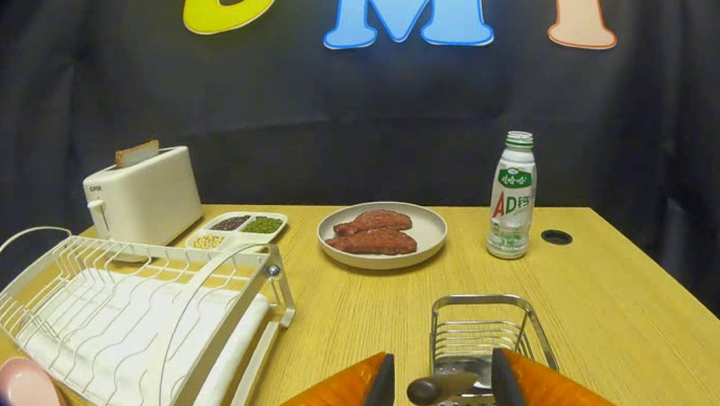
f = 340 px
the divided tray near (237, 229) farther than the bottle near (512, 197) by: 18 cm
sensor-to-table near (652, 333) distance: 25 cm
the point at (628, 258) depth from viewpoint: 41 cm
